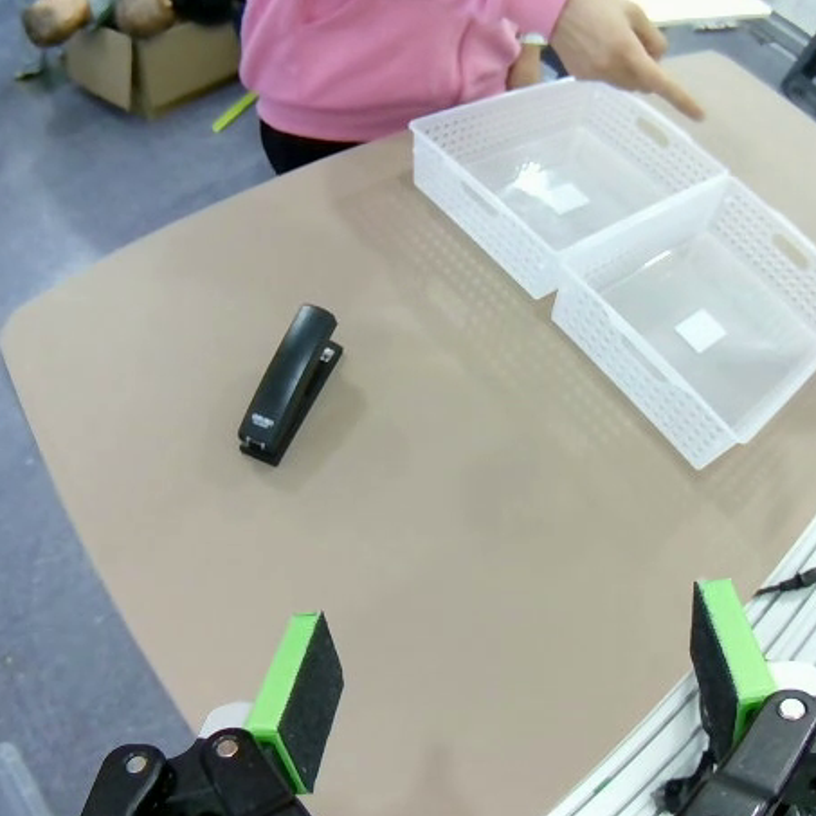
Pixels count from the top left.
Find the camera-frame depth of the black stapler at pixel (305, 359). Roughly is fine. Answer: That's 18 inches.
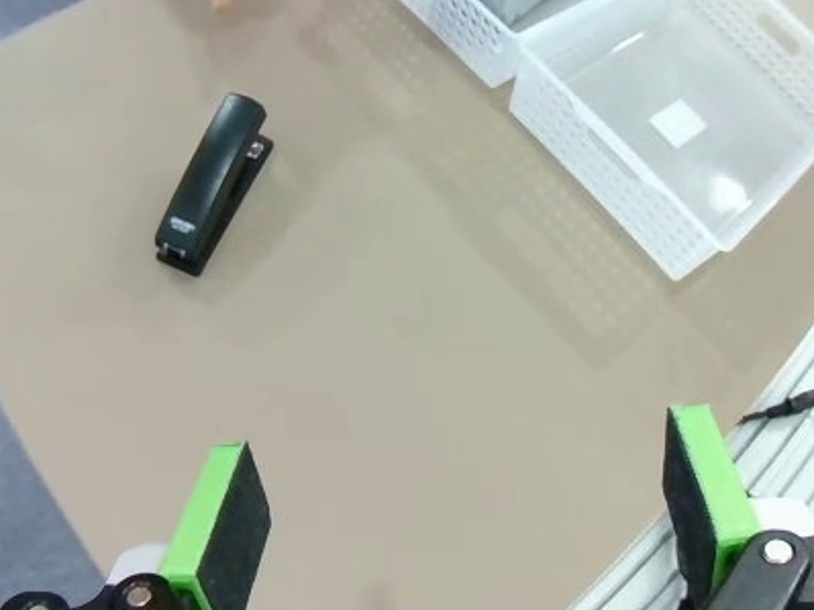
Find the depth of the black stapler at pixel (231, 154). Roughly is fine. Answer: That's 19 inches.
